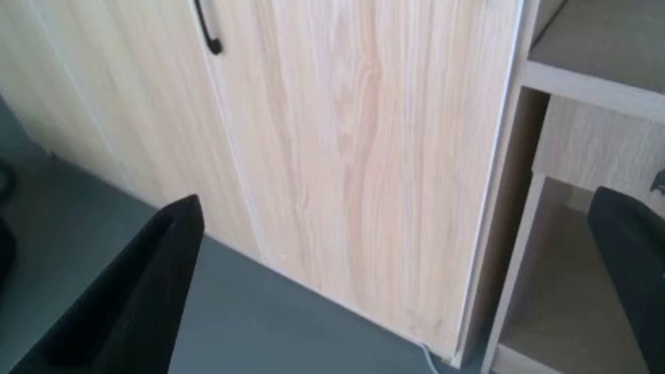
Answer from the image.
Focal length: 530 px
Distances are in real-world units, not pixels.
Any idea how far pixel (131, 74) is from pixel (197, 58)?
19.0 cm

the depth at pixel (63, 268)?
118.9 cm

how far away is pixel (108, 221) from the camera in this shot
126.7 cm

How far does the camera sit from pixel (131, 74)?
91.0 cm

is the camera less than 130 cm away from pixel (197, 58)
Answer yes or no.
yes

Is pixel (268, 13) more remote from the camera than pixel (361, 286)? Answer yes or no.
no

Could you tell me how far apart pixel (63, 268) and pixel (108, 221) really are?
14.6 cm

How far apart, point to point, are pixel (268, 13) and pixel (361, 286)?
51.1 cm

